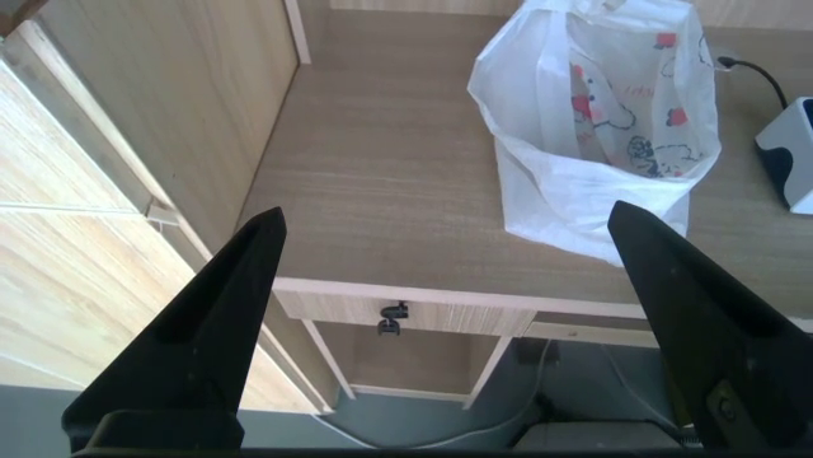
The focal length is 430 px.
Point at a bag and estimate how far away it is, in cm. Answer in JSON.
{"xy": [611, 127], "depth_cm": 49.2}
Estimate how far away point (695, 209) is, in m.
0.44
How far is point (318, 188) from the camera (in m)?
0.45
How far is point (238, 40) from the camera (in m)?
0.40
